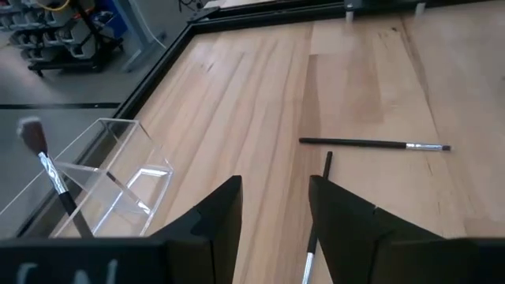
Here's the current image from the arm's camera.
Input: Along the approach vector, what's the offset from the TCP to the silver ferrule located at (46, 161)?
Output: Roughly 4.0 inches.
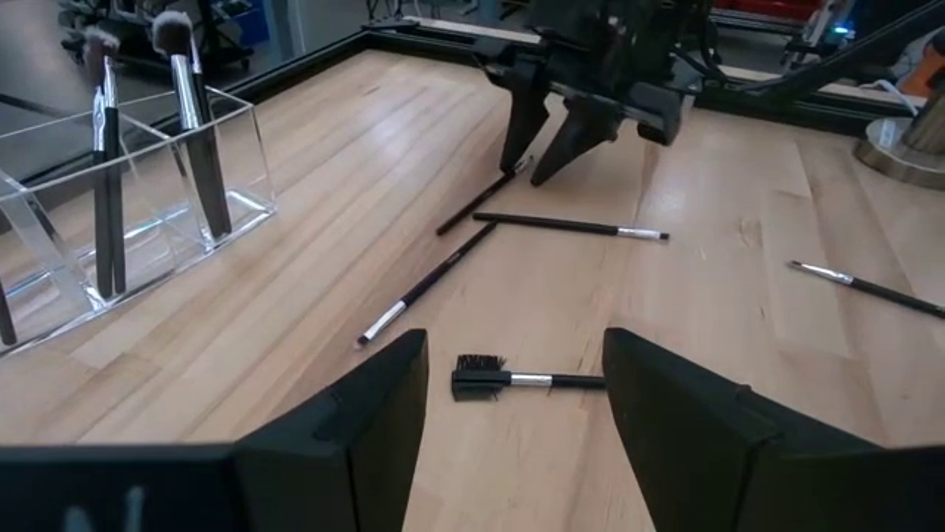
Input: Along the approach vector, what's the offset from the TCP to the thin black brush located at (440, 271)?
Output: Roughly 7.4 inches.
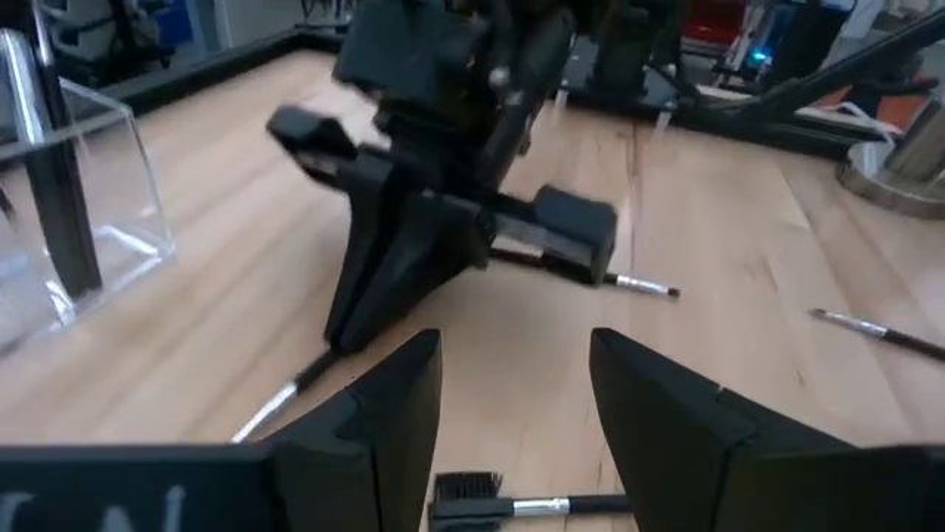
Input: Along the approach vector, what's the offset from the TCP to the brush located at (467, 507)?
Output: Roughly 1.3 inches.
